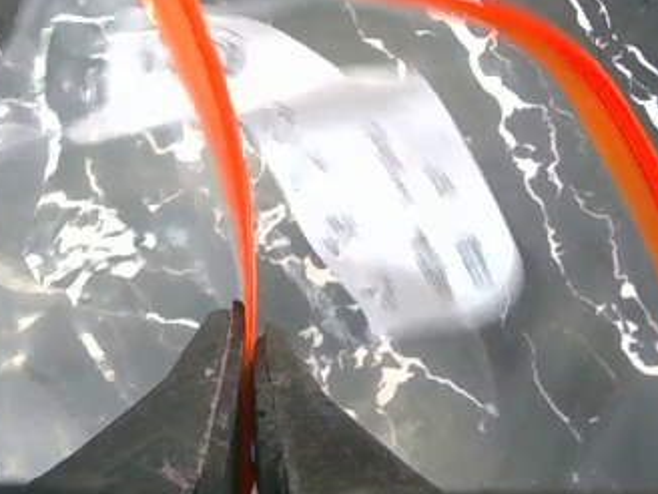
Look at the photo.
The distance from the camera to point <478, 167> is 37.6cm.
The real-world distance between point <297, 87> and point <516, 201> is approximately 10.6cm.
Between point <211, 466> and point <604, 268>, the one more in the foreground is point <211, 466>.
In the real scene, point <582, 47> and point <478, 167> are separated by 7.3cm, point to point.
